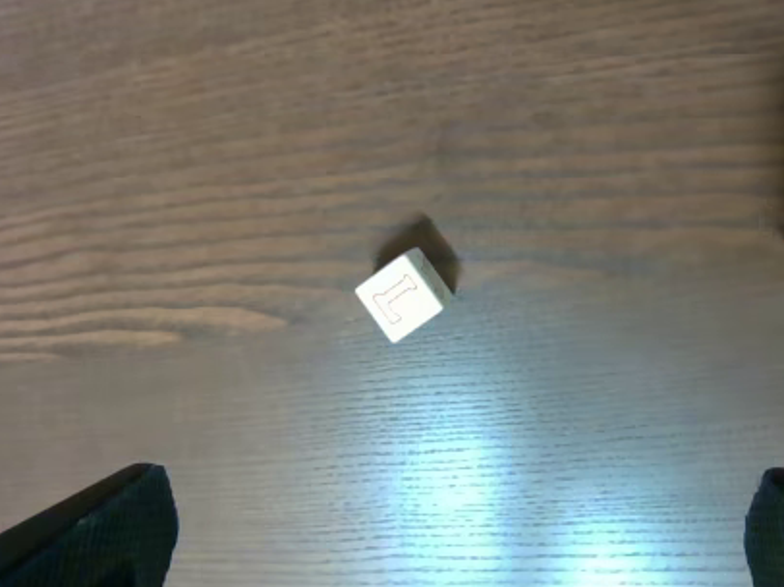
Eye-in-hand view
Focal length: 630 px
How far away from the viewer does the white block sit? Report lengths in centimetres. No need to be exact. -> 28
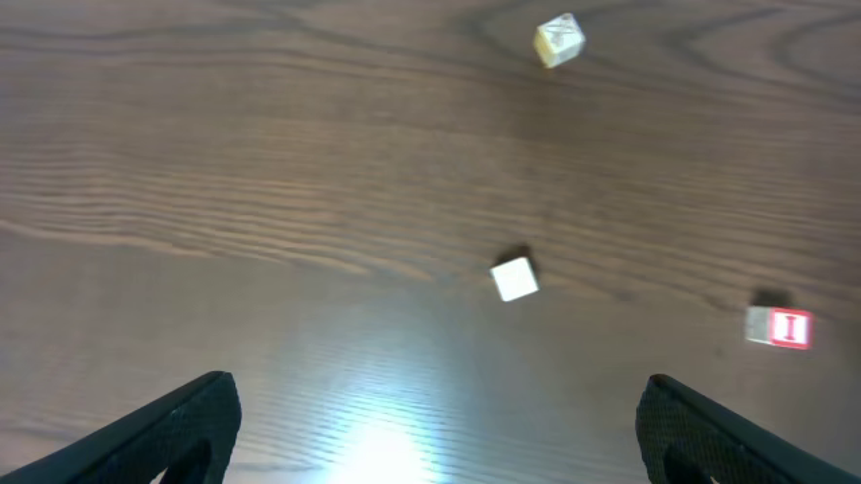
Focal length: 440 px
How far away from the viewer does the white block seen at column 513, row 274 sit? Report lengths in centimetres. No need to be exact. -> 37
